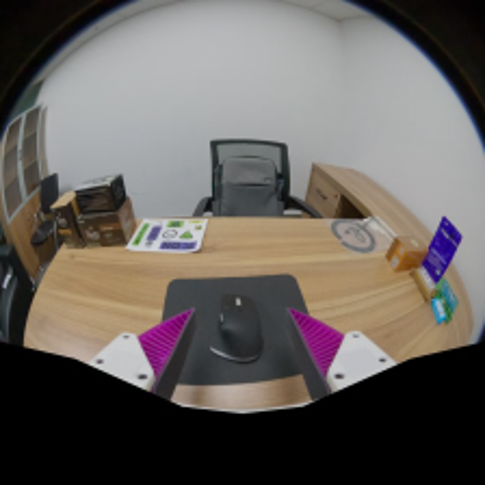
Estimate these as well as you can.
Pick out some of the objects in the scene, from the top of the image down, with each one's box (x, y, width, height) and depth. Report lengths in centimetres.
1. black office chair: [193, 139, 130, 80], 87.4 cm
2. wooden cabinet: [305, 165, 63, 54], 107.4 cm
3. black box: [76, 173, 50, 41], 33.8 cm
4. brown cardboard box: [78, 197, 58, 50], 37.3 cm
5. white sticker sheet: [126, 219, 82, 34], 46.6 cm
6. black mouse pad: [162, 275, 145, 110], 34.4 cm
7. black computer mouse: [210, 294, 54, 70], 23.6 cm

